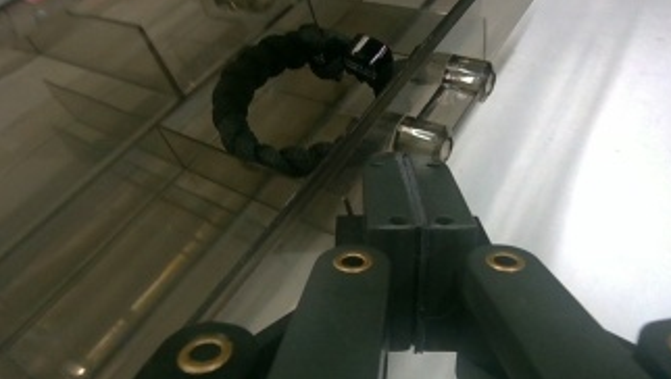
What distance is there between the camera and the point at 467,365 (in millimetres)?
75

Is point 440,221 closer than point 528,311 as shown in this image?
No

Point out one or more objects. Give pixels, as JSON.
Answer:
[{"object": "drawer knob", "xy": [424, 138]}]

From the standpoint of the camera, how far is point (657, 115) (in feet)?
0.529

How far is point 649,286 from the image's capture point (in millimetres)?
122

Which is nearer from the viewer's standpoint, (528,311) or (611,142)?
(528,311)

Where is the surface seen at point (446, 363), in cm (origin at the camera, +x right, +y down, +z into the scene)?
(3.1, 4.8, 12.2)

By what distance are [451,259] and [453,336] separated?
0.047 feet

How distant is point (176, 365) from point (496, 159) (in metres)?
0.139

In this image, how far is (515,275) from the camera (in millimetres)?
68

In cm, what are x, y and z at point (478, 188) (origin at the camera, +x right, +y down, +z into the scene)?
(5.1, 0.0, 15.9)

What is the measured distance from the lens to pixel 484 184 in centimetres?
16.0

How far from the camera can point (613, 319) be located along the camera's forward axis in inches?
4.67

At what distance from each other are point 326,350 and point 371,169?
51 mm

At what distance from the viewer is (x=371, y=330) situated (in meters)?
0.059

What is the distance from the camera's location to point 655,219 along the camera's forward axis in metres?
0.135

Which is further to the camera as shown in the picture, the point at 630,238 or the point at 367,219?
the point at 630,238

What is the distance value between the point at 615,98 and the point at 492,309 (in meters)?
0.151
